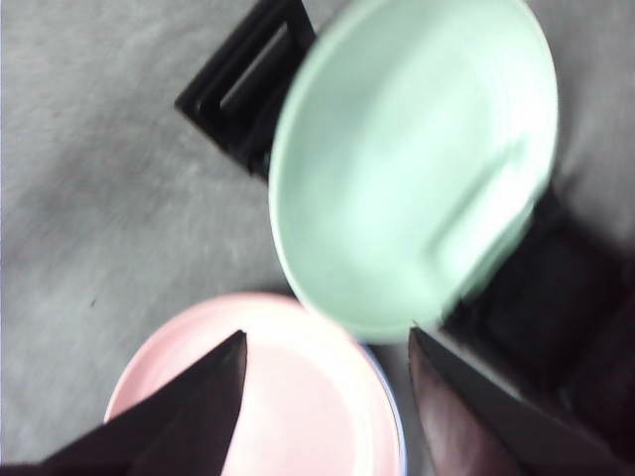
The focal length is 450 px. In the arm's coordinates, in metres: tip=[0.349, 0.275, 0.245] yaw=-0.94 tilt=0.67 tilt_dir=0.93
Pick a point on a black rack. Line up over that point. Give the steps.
Black rack: pixel (243, 83)
Spot straight below the gripper: (389, 353)
Offset right in the image ≈ -0.090 m
Offset up in the image ≈ 0.180 m
Image right, in the arm's axes = (cos(yaw), sin(yaw)) = (cos(-0.94), sin(-0.94)) = (0.590, -0.808)
Image up, in the arm's axes = (-sin(yaw), cos(yaw)) = (0.808, 0.590)
Move = offset right * image right + offset up * image up = -0.090 * (0.590, -0.808) + 0.180 * (0.808, 0.590) = (0.092, 0.179) m
Goal = tip + move = (0.349, 0.275) + (0.092, 0.179) = (0.441, 0.454) m
Distance to move = sqrt(0.092^2 + 0.179^2) = 0.201 m
Lined up before the move (within 0.02 m)? 0.201 >= 0.02, so no
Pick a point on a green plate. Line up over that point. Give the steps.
Green plate: pixel (417, 169)
Spot straight below the gripper: (389, 353)
Offset right in the image ≈ 0.026 m
Offset up in the image ≈ 0.106 m
Image right, in the arm's axes = (cos(yaw), sin(yaw)) = (cos(-0.94), sin(-0.94)) = (0.590, -0.808)
Image up, in the arm's axes = (-sin(yaw), cos(yaw)) = (0.808, 0.590)
Move = offset right * image right + offset up * image up = 0.026 * (0.590, -0.808) + 0.106 * (0.808, 0.590) = (0.101, 0.042) m
Goal = tip + move = (0.349, 0.275) + (0.101, 0.042) = (0.450, 0.317) m
Distance to move = sqrt(0.101^2 + 0.042^2) = 0.109 m
Lined up before the move (within 0.02 m)? 0.109 >= 0.02, so no
